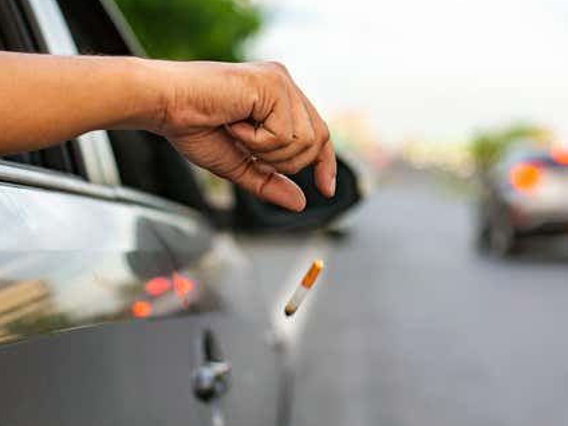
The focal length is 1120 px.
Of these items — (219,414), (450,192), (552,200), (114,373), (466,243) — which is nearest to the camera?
(114,373)

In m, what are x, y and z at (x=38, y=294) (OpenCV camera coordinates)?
(-0.30, 0.10, 1.37)

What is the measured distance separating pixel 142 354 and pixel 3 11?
0.71 metres

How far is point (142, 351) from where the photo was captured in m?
1.69

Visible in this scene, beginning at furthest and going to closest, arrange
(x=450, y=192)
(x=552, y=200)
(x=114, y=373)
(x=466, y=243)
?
(x=450, y=192) > (x=466, y=243) > (x=552, y=200) > (x=114, y=373)

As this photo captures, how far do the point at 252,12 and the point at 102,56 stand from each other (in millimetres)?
30236

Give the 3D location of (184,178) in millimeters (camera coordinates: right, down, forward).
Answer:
(-276, -95, 3120)

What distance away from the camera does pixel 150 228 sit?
2195 millimetres

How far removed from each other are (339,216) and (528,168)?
13.8 m

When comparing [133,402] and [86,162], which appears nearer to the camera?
[133,402]

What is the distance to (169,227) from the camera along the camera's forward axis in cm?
246

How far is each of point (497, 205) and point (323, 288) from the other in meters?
4.71

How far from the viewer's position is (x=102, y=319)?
61.3 inches

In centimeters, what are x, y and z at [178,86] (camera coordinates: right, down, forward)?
(-12, -14, 128)

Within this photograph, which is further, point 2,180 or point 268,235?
point 268,235

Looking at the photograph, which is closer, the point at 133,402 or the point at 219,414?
the point at 133,402

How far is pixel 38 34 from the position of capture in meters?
2.01

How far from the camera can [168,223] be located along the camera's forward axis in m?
2.49

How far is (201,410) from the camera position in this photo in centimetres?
191

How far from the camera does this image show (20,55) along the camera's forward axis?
3.89ft

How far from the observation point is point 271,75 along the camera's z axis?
4.40ft

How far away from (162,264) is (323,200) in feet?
1.44

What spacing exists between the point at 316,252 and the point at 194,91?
54.4ft
